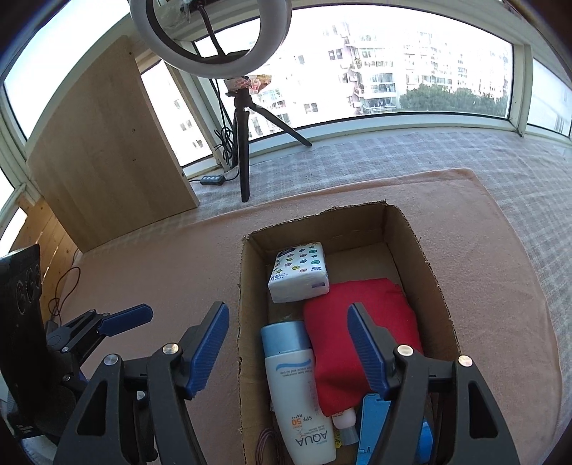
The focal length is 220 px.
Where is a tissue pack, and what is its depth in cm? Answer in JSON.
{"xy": [300, 275], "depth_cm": 18.9}
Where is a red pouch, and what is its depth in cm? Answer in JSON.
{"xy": [330, 339], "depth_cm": 16.1}
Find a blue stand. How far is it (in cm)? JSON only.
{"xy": [371, 422], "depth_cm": 12.7}
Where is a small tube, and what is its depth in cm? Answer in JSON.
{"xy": [345, 418], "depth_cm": 13.6}
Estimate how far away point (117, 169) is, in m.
0.337
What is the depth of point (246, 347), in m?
0.175
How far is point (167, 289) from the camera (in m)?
0.308
